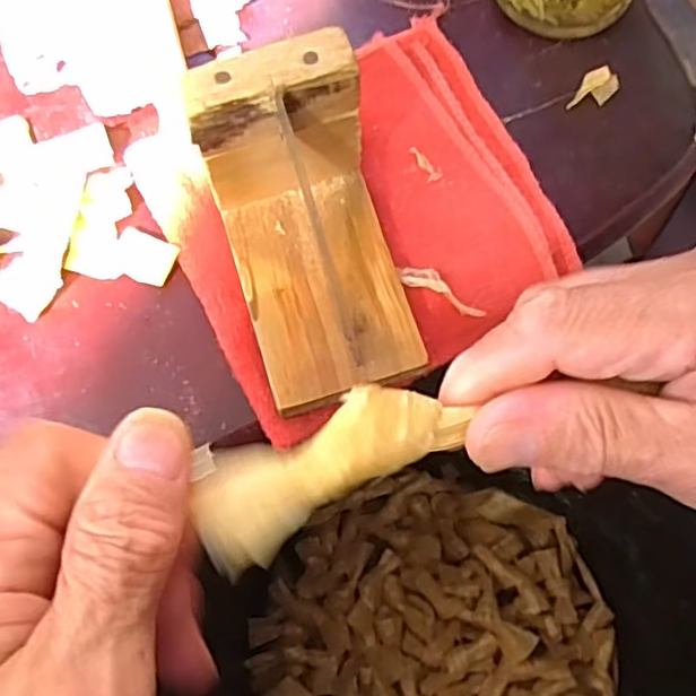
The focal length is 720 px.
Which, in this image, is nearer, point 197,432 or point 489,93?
point 197,432

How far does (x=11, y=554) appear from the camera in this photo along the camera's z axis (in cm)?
14.7

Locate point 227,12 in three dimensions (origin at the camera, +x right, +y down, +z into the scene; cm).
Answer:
(-5.9, -16.4, 34.9)

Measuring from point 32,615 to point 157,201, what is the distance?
8.11 inches

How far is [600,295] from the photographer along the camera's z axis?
173 mm

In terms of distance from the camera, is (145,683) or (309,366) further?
(309,366)

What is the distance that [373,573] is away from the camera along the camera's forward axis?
1.779 ft

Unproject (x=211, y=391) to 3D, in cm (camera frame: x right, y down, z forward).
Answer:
(-5.5, 1.8, 29.0)

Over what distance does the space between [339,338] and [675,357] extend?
133 mm

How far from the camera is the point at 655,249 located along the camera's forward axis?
0.46 m

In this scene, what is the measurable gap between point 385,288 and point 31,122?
0.19 m

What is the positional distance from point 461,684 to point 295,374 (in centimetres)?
36.0

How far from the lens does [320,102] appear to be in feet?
0.81

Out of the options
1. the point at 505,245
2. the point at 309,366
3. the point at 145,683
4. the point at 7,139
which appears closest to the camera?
the point at 145,683

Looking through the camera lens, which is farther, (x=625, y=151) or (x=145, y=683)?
(x=625, y=151)

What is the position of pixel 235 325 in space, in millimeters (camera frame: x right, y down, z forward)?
(-45, -9, 289)

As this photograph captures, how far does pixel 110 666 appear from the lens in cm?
13.3

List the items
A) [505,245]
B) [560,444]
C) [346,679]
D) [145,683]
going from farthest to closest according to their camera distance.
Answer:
[346,679] → [505,245] → [560,444] → [145,683]

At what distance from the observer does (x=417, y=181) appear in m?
0.31

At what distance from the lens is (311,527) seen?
0.57 meters

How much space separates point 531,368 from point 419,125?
174mm

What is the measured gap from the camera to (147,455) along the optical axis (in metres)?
0.16

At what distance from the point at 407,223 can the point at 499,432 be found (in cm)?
14.7
